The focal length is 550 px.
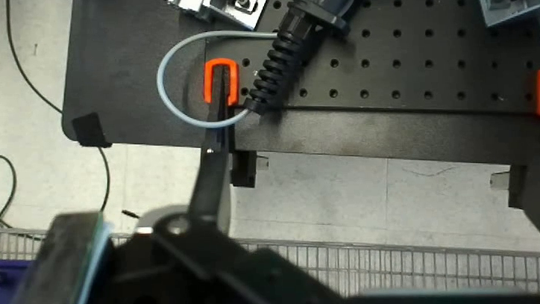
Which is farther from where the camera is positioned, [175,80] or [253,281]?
[175,80]

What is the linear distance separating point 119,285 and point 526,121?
0.397 meters

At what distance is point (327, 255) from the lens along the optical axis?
1.146m

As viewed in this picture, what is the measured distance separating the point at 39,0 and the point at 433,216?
114.8cm

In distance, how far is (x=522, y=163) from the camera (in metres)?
0.432

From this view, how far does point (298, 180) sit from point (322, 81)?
823 millimetres

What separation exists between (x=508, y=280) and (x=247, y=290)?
1.158 metres

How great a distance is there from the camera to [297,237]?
126.7 cm

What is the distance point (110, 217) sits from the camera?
1.377 meters

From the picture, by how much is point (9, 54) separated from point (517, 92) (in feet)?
4.565

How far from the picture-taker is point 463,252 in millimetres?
1057

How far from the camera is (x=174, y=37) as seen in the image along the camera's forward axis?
50.1cm

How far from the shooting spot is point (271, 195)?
128.6cm

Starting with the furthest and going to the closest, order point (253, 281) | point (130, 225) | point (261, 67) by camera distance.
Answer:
point (130, 225), point (261, 67), point (253, 281)

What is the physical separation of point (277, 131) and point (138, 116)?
0.133 metres

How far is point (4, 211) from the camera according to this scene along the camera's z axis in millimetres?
1447

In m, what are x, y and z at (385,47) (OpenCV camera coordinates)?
(0.096, -0.087, 0.449)

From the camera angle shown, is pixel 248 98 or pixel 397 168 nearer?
pixel 248 98

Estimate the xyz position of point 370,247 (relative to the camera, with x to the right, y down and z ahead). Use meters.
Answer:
(0.204, 0.193, 1.128)

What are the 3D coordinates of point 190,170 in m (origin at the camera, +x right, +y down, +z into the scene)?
(-0.192, 0.044, 1.333)

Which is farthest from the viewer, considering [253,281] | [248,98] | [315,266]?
[315,266]

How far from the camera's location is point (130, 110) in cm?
50.8

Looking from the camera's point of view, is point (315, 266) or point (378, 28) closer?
point (378, 28)
